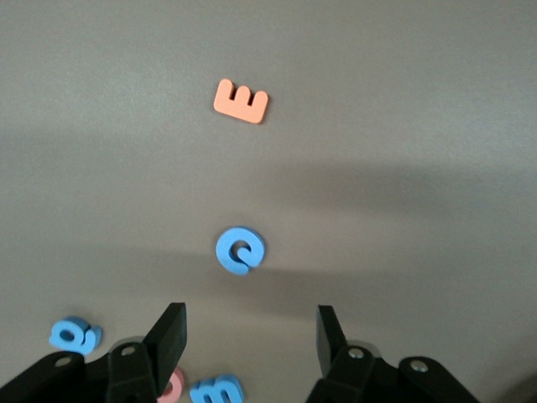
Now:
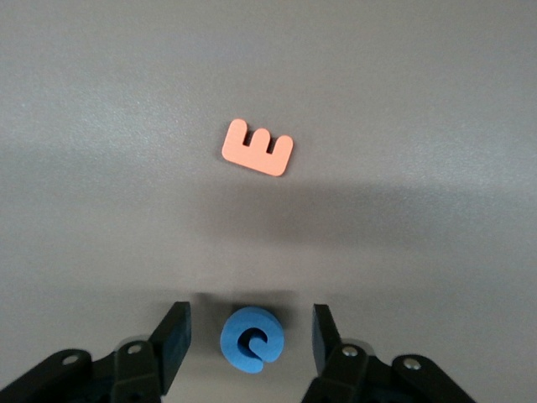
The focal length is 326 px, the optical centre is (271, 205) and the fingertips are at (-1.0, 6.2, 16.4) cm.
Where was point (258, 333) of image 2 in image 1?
[244, 244]
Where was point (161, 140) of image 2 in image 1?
[169, 98]
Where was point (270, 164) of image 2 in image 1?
[250, 114]
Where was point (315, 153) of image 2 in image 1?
[286, 105]
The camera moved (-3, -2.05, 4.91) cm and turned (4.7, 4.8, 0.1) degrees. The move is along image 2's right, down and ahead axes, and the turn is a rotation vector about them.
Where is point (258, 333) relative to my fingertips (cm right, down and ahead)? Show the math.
Match in image 1: (244, 244)
Lens distortion: small
Without the rotation = (244, 244) rotated by (-4.7, -4.8, -0.1) degrees = (216, 272)
Disparity in y = 272 - 333 = -61 px
Pixels from centre = 272 - 205 = 67 px
Depth = (focal length · move down - pixels from centre · move ahead) / disparity = (326 · (-2.05) - 67 · 4.91) / (-61) = (-668.3 - 328.97) / (-61) = -997.27 / (-61) = 16.3 cm
Right of the camera = (x - centre x) · depth / focal length = (258 - 271) · 16.3 / 326 = -0.7 cm
Down from the camera = (y - centre y) · depth / focal length = (333 - 205) · 16.3 / 326 = 6.4 cm
From the fingertips = (right, down, depth) - fingertips = (-0.7, 6.4, 16.3) - (-1.0, 6.2, 16.4) = (0.3, 0.2, -0.1) cm
Is that point where the fingertips would close? yes
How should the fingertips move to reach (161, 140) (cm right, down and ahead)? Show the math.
Match in image 1: (169, 98)
Lens distortion: small
Without the rotation = (169, 98) rotated by (-4.7, -4.8, -0.1) degrees = (141, 124)
Disparity in x = 141 - 161 = -20 px
Pixels from centre = 141 - 271 = -130 px
Depth = (focal length · move right - pixels from centre · move ahead) / disparity = (326 · (-3) - (-130) · 4.91) / (-20) = (-978 - (-638.3)) / (-20) = -339.7 / (-20) = 17.0 cm
Right of the camera = (x - centre x) · depth / focal length = (161 - 271) · 17.0 / 326 = -5.7 cm
Down from the camera = (y - centre y) · depth / focal length = (140 - 205) · 17.0 / 326 = -3.4 cm
From the fingertips = (right, down, depth) - fingertips = (-5.7, -3.4, 17.0) - (-1.0, 6.2, 16.4) = (-4.7, -9.6, 0.6) cm
Is that point where the fingertips would close? no
